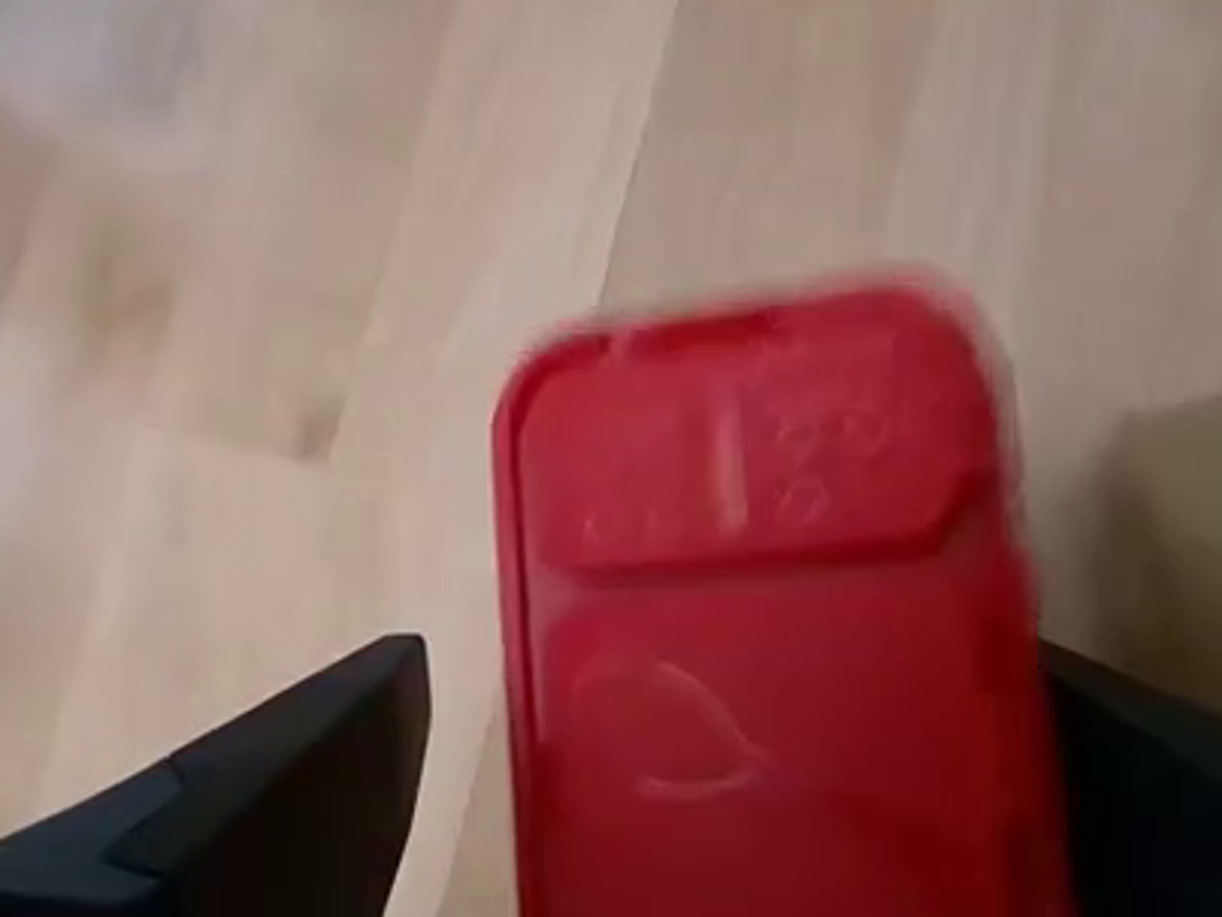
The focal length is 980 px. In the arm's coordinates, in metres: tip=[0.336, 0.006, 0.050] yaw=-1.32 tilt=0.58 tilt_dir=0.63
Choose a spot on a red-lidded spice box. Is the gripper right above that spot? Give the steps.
Red-lidded spice box: pixel (769, 664)
Spot straight below the gripper: (700, 692)
Offset right in the picture ≈ 0.010 m
Offset up in the picture ≈ 0.002 m
Picture right, in the arm's axes = (cos(yaw), sin(yaw)) = (cos(-1.32), sin(-1.32)) = (0.248, -0.969)
Picture up, in the arm's axes = (-sin(yaw), cos(yaw)) = (0.969, 0.248)
Move = offset right × picture right + offset up × picture up = 0.010 × (0.248, -0.969) + 0.002 × (0.969, 0.248) = (0.004, -0.009) m
New position = tip + move = (0.336, 0.006) + (0.004, -0.009) = (0.340, -0.003) m
Distance to move = √(0.004² + (-0.009)²) = 0.010 m
Lined up (within 0.02 m)? 0.010 < 0.02, so yes
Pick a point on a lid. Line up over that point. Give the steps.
Lid: pixel (963, 573)
Spot straight below the gripper: (700, 692)
Offset right in the picture ≈ 0.026 m
Offset up in the picture ≈ 0.009 m
Picture right, in the arm's axes = (cos(yaw), sin(yaw)) = (cos(-1.32), sin(-1.32)) = (0.248, -0.969)
Picture up, in the arm's axes = (-sin(yaw), cos(yaw)) = (0.969, 0.248)
Move = offset right × picture right + offset up × picture up = 0.026 × (0.248, -0.969) + 0.009 × (0.969, 0.248) = (0.015, -0.023) m
New position = tip + move = (0.336, 0.006) + (0.015, -0.023) = (0.351, -0.017) m
Distance to move = √(0.015² + (-0.023)²) = 0.027 m
Lined up before the move (within 0.02 m)? 0.027 ≥ 0.02, so no
